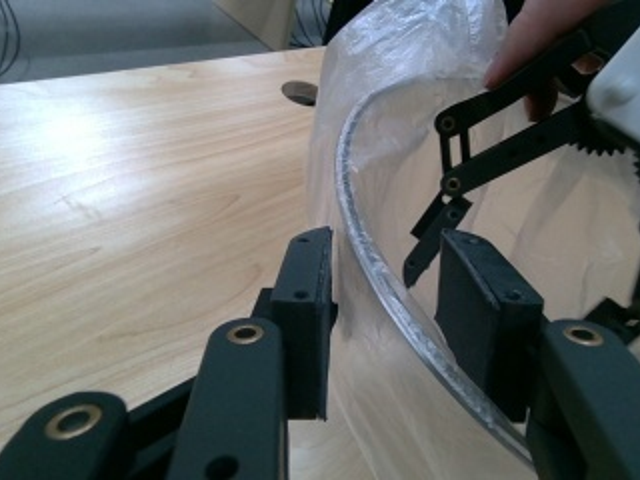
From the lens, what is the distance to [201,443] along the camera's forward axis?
5.2cm

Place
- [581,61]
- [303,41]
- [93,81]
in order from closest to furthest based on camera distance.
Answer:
[581,61], [93,81], [303,41]

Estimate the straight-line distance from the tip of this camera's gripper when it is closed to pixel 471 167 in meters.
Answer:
0.067

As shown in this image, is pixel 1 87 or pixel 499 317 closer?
pixel 499 317

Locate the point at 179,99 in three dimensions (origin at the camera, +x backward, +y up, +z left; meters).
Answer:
(-0.390, 0.124, 0.123)

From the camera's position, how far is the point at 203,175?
0.328m

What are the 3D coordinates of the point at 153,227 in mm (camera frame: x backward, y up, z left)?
(-284, 8, 106)

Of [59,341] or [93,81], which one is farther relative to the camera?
[93,81]

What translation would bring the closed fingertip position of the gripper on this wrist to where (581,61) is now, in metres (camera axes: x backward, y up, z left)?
(-0.023, 0.066, -0.068)

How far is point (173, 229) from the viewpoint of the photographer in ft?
0.941

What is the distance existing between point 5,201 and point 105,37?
174.8cm

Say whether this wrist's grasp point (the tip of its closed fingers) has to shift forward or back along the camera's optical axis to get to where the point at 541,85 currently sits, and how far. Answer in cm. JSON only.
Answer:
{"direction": "forward", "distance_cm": 3.3}

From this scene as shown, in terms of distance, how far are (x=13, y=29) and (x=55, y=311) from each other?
1690mm

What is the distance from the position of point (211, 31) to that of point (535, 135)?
6.938 ft

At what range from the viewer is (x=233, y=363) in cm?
6.5

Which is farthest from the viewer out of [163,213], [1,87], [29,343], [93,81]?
[93,81]

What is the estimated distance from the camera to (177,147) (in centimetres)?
34.4

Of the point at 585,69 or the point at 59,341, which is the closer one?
the point at 585,69

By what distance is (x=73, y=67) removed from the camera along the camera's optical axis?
153.3cm

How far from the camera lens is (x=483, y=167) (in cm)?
15.3

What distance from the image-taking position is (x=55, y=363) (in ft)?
0.703

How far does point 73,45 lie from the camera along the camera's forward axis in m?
1.627

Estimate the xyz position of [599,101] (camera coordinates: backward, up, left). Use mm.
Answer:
(-81, 27, -54)

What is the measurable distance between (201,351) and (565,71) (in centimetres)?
20.8

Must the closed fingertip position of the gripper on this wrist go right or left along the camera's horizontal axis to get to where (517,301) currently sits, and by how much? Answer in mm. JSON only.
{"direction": "right", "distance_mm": 19}

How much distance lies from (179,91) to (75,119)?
0.093 meters

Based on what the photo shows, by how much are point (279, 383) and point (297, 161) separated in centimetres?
31.8
